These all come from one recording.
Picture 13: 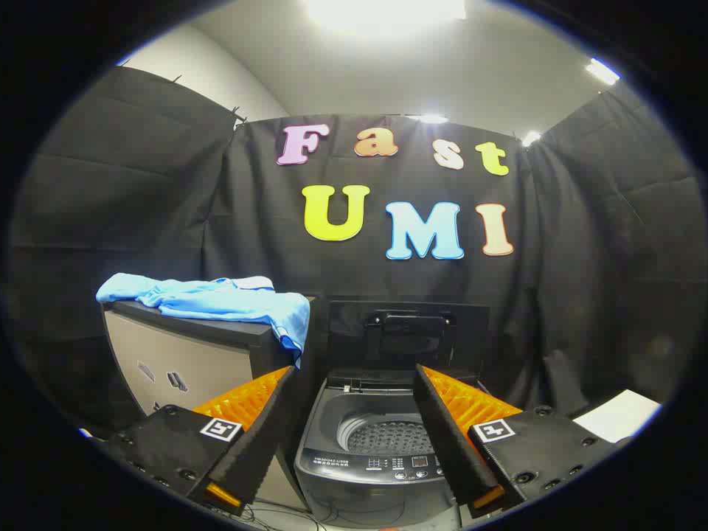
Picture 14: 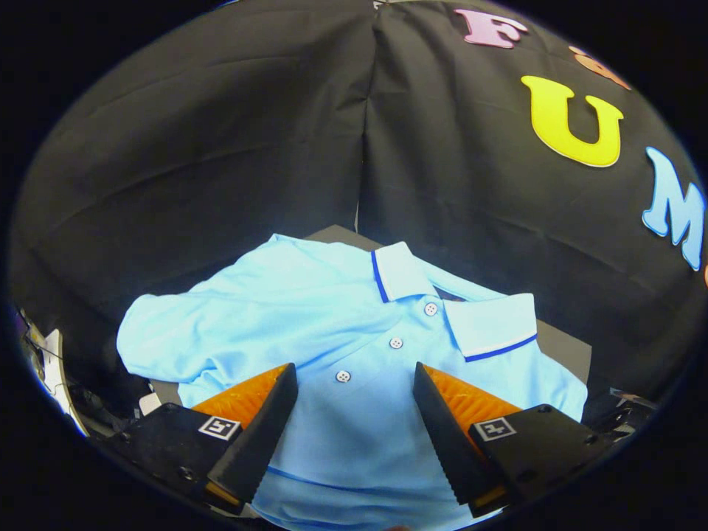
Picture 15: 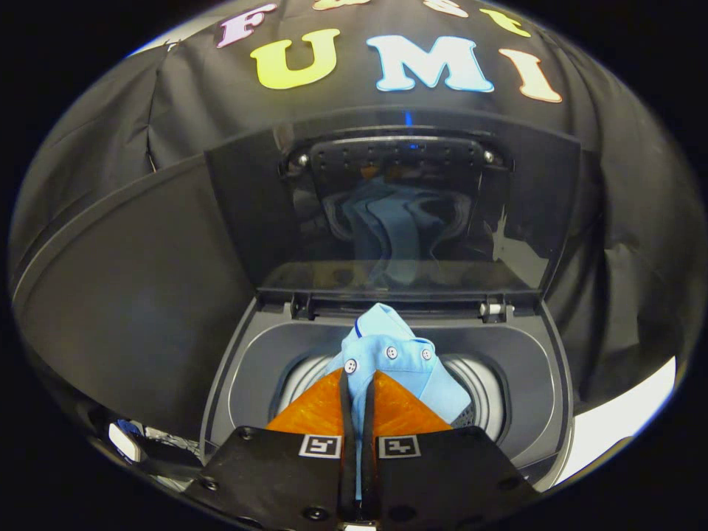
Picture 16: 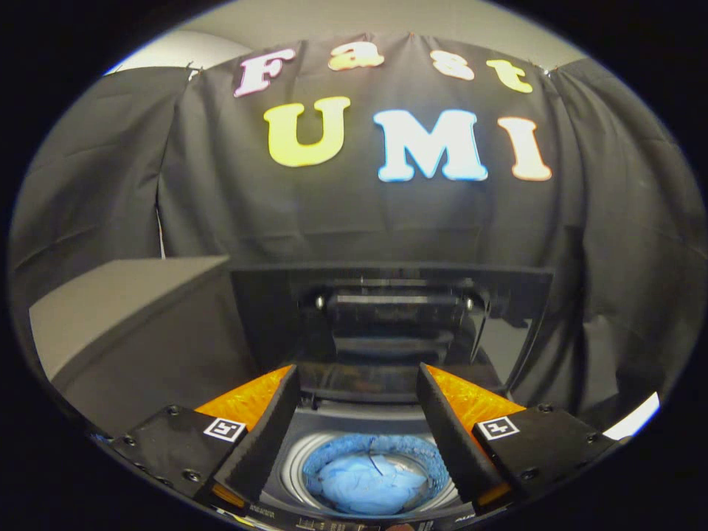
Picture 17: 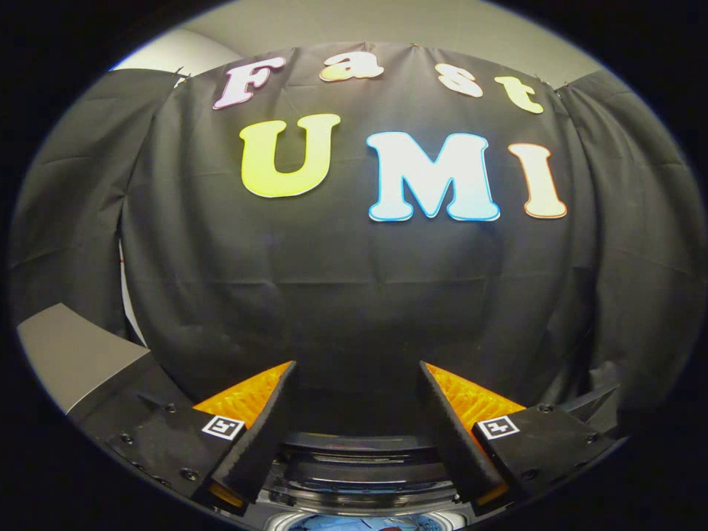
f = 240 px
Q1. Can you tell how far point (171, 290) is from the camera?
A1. About 629 mm from the camera.

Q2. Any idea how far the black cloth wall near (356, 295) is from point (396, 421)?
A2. ~548 mm

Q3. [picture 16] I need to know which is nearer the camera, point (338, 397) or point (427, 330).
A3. Point (427, 330) is closest.

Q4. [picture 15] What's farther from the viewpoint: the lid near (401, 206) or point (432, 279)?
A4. Point (432, 279) is the farther one.

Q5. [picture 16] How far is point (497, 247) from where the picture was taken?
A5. Maybe 710 mm.

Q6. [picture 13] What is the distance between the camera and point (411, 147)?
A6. About 1125 mm from the camera.

